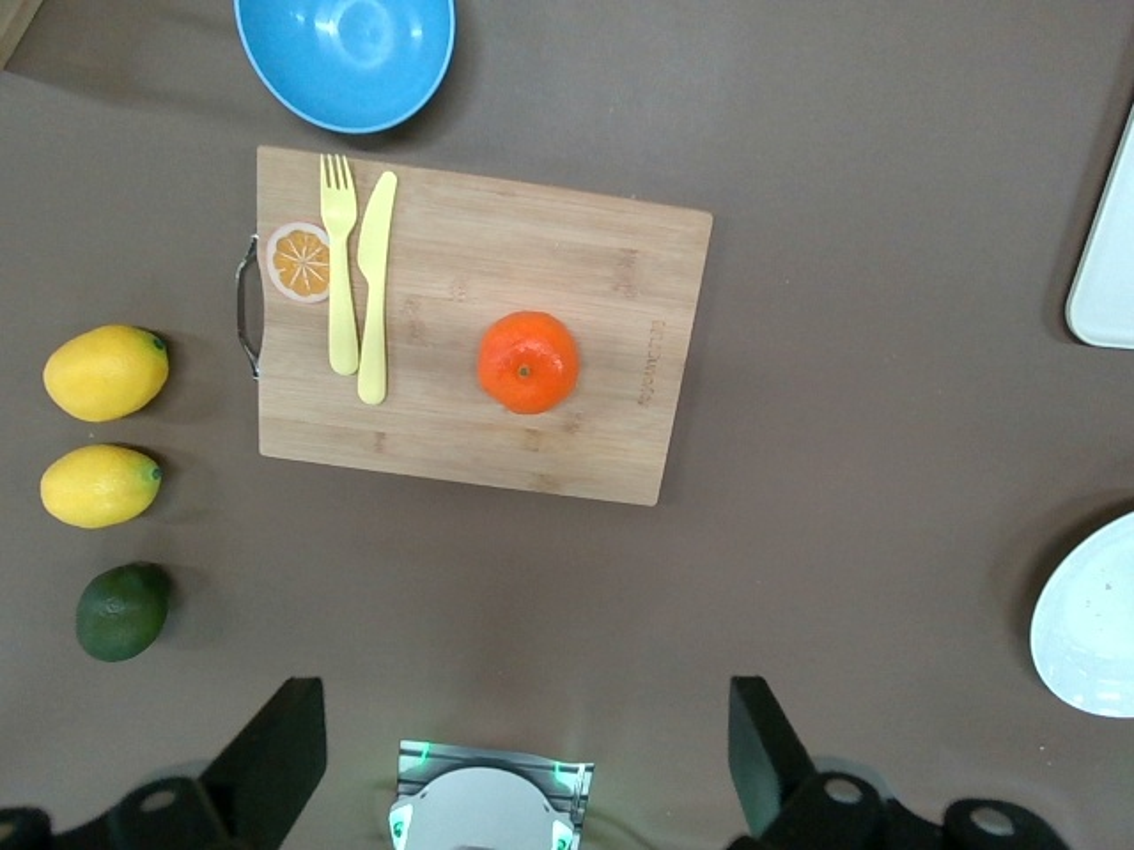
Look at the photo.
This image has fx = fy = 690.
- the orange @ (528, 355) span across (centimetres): 7.0
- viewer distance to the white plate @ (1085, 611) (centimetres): 61.9
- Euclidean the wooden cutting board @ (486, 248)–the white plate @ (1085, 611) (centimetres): 61.8
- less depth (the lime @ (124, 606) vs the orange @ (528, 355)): orange
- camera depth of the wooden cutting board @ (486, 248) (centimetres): 50.6
